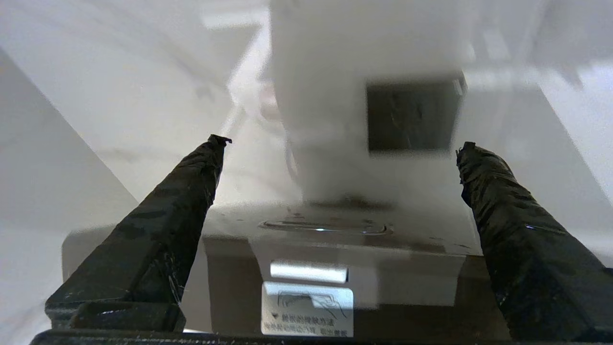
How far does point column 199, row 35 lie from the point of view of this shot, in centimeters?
27.4 centimeters.
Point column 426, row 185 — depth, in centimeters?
38.0 centimeters.
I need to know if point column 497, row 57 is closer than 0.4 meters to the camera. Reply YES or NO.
YES.
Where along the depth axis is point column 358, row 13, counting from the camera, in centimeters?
24.2 centimeters.
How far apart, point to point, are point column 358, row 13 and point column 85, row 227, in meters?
0.411 meters.
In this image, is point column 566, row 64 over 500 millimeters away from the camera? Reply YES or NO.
NO.
